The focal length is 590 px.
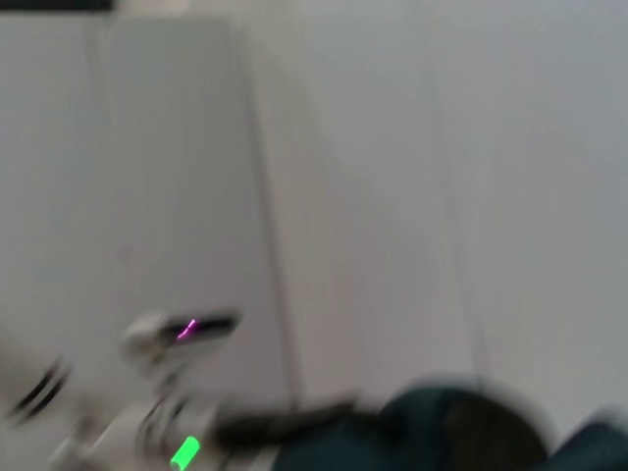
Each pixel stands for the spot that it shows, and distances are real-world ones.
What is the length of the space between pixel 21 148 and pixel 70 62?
245mm

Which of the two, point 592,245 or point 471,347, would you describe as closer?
point 592,245

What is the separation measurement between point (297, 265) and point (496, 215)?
0.688m

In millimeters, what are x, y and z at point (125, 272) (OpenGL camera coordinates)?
(-468, -83, -1427)

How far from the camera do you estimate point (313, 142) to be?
115.5 cm

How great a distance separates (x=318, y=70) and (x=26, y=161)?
2.496 feet

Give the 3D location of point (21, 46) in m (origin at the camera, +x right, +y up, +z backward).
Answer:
(-0.718, 0.458, -1.436)

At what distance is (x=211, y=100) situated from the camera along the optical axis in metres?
1.542

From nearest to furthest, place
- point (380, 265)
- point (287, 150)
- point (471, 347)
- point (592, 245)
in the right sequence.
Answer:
point (592, 245), point (471, 347), point (380, 265), point (287, 150)

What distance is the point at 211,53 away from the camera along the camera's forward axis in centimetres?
155.9

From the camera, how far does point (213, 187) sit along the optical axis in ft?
4.963

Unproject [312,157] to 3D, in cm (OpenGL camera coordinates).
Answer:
(-1.6, 15.8, -117.1)

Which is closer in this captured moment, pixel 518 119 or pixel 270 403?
pixel 518 119

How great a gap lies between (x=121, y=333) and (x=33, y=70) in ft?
2.175

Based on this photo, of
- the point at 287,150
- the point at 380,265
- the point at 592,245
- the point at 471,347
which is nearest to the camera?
the point at 592,245

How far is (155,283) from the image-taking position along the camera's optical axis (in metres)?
1.443

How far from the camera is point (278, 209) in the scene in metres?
1.411

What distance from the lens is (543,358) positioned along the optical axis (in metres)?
0.669

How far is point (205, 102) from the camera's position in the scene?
5.043 feet

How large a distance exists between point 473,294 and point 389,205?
22.1 centimetres

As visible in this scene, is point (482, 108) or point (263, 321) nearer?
point (482, 108)

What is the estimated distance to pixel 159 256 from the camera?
145.4cm

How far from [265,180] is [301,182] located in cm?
25.4
